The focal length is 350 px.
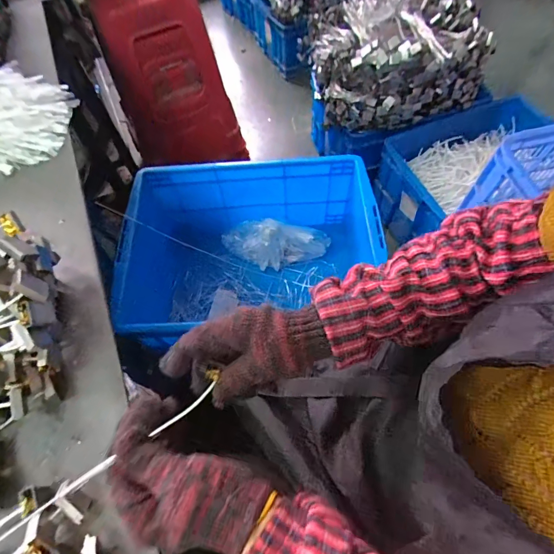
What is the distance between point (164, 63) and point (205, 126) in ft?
0.765

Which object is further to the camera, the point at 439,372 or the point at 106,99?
the point at 106,99

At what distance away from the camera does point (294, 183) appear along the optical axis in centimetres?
89.6

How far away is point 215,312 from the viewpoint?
0.932 m

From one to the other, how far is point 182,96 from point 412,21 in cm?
82.4

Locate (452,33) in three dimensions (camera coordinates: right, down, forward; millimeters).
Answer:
(617, -855, 1228)

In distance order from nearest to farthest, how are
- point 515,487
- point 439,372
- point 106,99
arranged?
point 515,487, point 439,372, point 106,99

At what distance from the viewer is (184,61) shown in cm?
107.3

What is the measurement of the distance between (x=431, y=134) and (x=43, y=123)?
3.954 feet

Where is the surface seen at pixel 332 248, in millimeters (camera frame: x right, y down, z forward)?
(157, -82, 993)

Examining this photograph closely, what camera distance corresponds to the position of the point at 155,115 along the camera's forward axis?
1.234 metres

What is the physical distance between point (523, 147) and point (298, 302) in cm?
60.4

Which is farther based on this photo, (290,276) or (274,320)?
(290,276)

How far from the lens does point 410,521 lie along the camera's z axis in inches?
12.63

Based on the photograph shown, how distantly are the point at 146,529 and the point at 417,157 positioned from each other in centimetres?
135.1

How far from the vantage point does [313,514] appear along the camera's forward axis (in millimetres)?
274

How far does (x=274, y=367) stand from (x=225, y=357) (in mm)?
49

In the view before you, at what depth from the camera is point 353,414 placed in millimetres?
429

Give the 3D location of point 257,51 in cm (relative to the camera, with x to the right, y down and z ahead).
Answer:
(-11.5, -134.7, 208.7)

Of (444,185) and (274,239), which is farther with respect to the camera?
(444,185)

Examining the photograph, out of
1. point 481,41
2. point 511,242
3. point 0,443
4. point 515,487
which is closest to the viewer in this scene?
point 515,487

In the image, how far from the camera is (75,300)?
47.8cm

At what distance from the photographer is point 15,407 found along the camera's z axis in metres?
0.379
